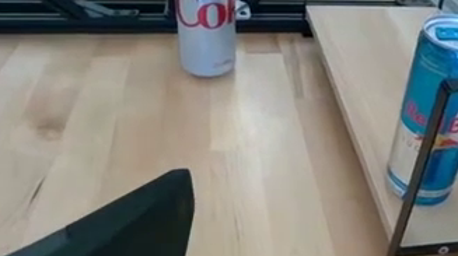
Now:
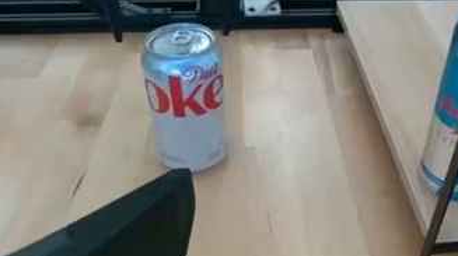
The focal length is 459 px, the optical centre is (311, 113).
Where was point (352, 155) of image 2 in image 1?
[320, 160]
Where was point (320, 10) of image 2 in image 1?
[289, 14]
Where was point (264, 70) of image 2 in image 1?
[233, 74]
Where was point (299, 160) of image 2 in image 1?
[266, 164]
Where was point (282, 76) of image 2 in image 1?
[251, 80]
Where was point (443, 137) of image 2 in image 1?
[408, 143]
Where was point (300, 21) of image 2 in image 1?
[270, 25]
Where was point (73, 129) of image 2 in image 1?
[33, 133]
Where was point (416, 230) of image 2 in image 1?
[382, 234]
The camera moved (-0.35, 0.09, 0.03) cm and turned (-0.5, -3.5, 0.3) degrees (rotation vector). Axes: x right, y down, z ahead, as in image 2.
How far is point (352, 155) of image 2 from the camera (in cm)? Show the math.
Match in image 1: (320, 160)
Lens distortion: small
With the camera's turn undone = (320, 160) rotated by (0.5, 3.5, -0.3) degrees = (348, 156)
Disparity in x = 348 − 352 = -4 px, too small to triangulate
Estimated depth ≈ 44.1 cm
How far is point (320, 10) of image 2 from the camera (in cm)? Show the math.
Match in image 1: (289, 14)
Lens distortion: small
With the camera's turn undone = (289, 14) rotated by (0.5, 3.5, -0.3) degrees = (317, 10)
Disparity in x = 317 − 320 = -3 px, too small to triangulate
Estimated depth ≈ 66.1 cm
